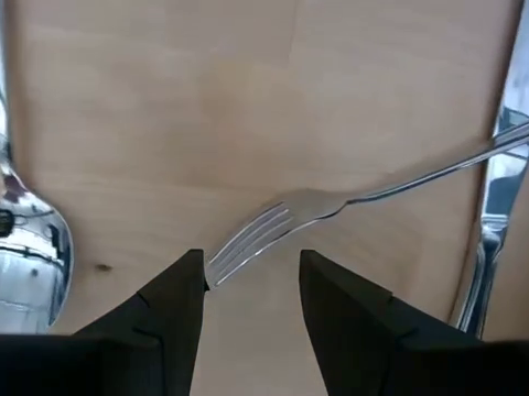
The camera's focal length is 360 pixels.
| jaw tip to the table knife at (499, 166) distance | 105 millimeters |
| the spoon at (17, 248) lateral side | left |
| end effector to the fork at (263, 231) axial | 24 millimeters |
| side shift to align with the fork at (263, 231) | right by 6 millimeters |
